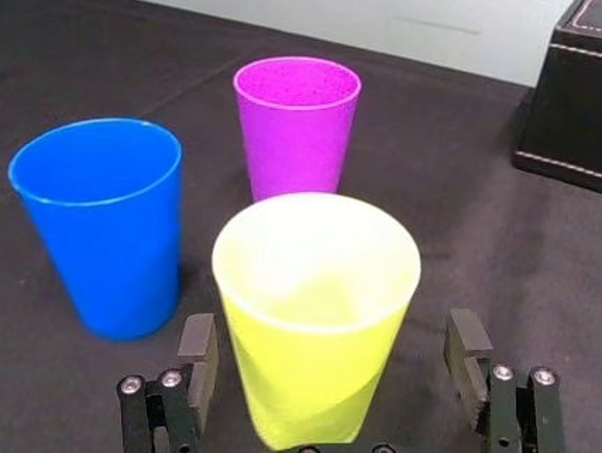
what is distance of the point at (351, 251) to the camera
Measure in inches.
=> 7.6 in.
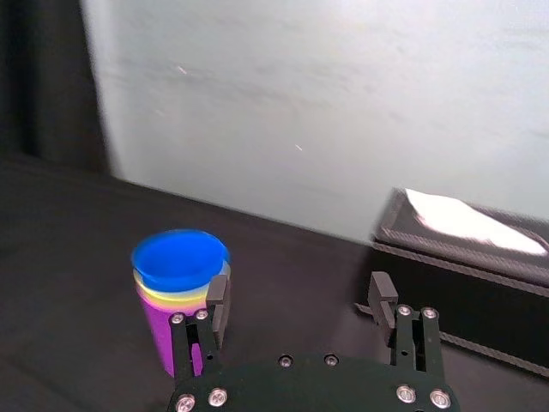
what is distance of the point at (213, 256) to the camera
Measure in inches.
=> 10.3 in.
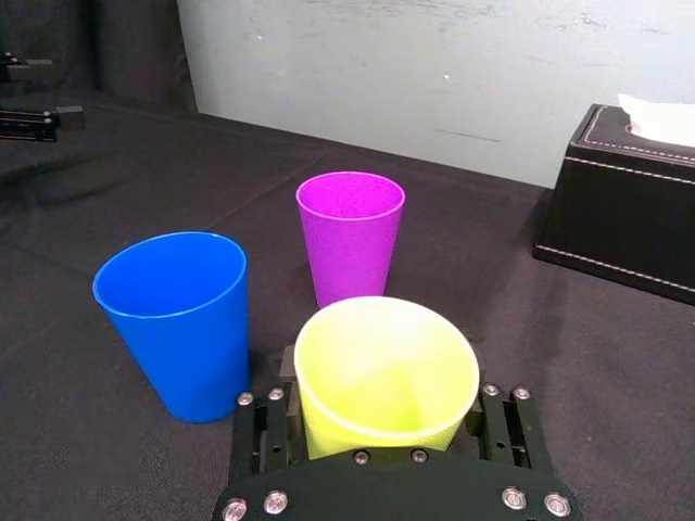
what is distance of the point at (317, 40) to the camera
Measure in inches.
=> 31.1 in.
